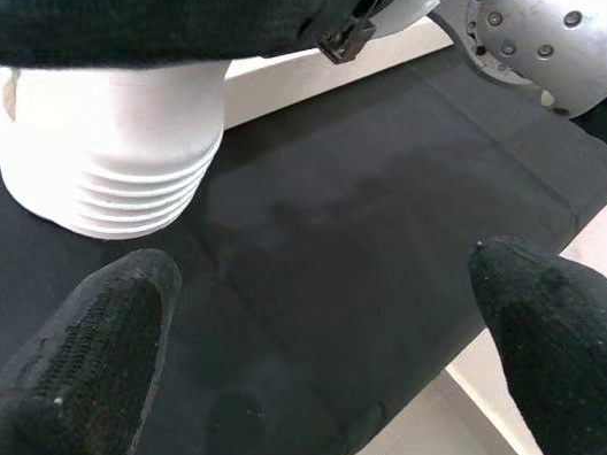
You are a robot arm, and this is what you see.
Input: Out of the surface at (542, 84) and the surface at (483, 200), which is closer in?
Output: surface at (542, 84)
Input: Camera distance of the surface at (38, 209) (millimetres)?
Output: 179
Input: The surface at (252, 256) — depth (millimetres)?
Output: 253
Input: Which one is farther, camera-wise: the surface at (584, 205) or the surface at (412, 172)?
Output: surface at (584, 205)
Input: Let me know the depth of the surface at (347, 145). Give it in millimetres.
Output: 323
